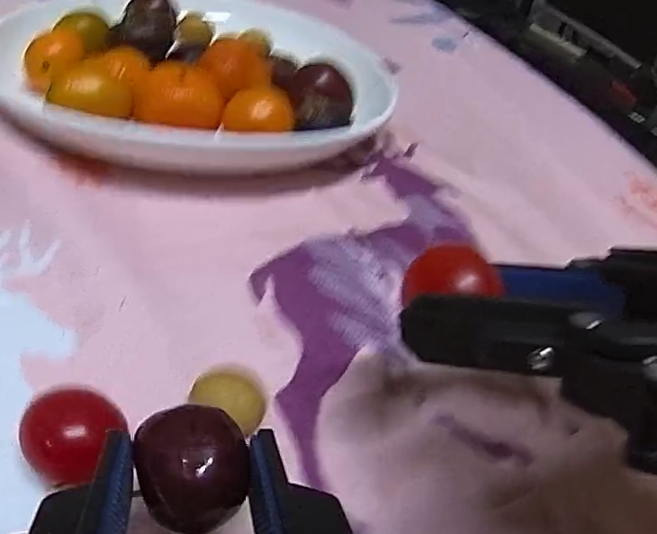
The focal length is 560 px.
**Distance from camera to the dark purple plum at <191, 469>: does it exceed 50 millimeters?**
yes

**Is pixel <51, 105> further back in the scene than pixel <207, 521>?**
yes

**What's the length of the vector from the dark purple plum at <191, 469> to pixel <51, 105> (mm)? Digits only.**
188

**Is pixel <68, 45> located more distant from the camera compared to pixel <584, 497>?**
yes

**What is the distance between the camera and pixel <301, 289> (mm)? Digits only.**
223

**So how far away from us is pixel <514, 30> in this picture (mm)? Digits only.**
1127

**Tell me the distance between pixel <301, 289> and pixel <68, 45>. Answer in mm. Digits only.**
188

